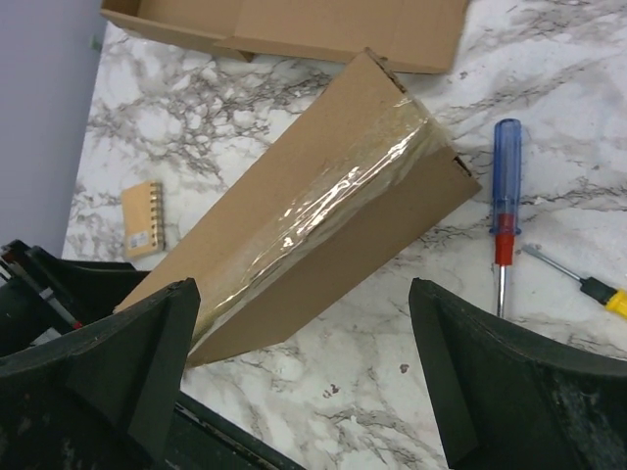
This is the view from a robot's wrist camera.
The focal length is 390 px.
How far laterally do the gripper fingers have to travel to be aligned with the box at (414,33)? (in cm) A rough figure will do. 10 centimetres to the right to line up with the box at (414,33).
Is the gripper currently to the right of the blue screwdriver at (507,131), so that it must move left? no
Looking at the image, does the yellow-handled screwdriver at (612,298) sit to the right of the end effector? yes
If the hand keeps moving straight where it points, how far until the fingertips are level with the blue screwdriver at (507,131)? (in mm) Approx. 186 millimetres.
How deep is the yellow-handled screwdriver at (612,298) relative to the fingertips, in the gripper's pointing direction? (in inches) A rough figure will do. Looks like 2 inches.
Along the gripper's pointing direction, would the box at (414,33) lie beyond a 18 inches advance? no
